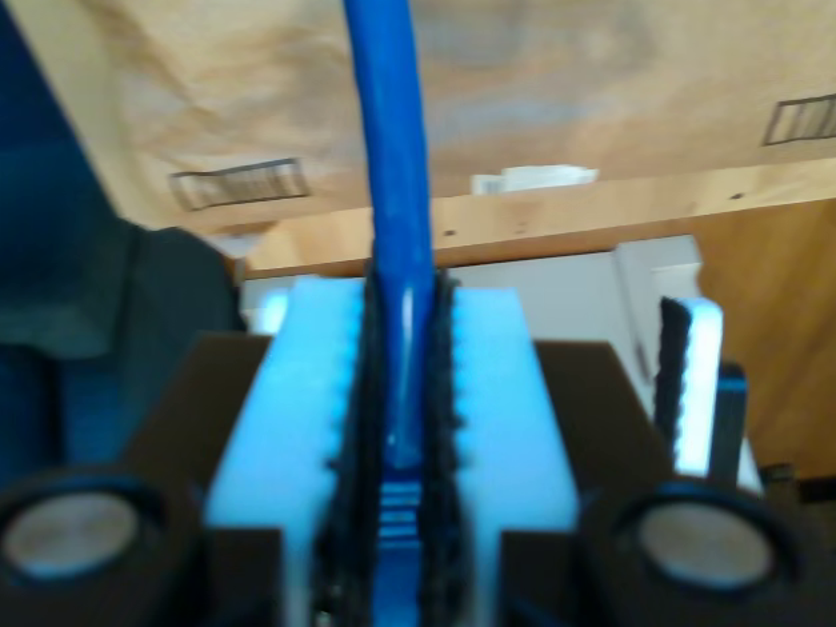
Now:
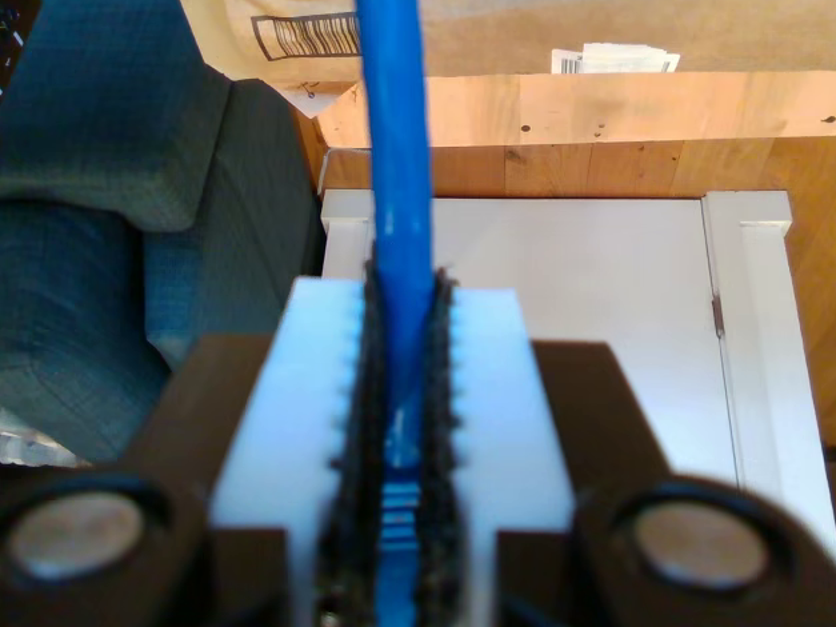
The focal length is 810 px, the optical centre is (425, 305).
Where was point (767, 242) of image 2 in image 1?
[678, 286]
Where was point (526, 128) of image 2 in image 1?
[451, 233]
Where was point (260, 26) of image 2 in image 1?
[180, 181]
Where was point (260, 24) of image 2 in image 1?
[180, 180]
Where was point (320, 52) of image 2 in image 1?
[244, 199]
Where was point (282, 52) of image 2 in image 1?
[203, 203]
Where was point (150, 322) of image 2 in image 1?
[75, 457]
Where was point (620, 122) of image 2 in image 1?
[539, 223]
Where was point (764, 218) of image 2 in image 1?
[674, 262]
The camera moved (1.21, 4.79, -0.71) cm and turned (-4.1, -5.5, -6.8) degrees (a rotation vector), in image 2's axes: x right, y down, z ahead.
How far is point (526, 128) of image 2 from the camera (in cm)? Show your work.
Same point in image 1: (451, 233)
Lens distortion: small
With the camera's turn undone = (451, 233) rotated by (4.1, 5.5, 6.8) degrees = (542, 182)
Parallax in y = 182 - 128 = 54 px
Pixels from centre = 182 - 305 = -123 px
Depth = (focal length * move down - pixels from centre * move ahead) / parallax = (810 * 4.79 - (-123) * (-0.71)) / 54 = (3879.9 - 87.33) / 54 = 3792.57 / 54 = 70.2 cm
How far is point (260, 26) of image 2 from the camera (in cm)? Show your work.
Same point in image 1: (180, 181)
Lens distortion: small
With the camera's turn undone = (180, 181) rotated by (4.1, 5.5, 6.8) degrees = (279, 101)
Parallax in y = 101 - 26 = 75 px
Pixels from centre = 101 - 305 = -204 px
Depth = (focal length * move down - pixels from centre * move ahead) / parallax = (810 * 4.79 - (-204) * (-0.71)) / 75 = (3879.9 - 144.84) / 75 = 3735.06 / 75 = 49.8 cm
